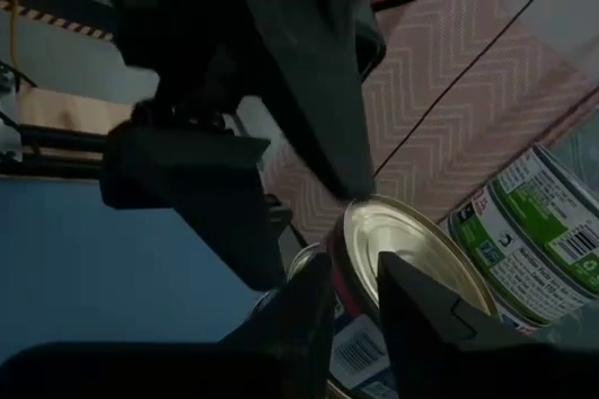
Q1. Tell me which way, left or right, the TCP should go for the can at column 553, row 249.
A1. Right

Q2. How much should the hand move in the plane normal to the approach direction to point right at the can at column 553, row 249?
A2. Right 4.2 inches, then down 1.1 inches

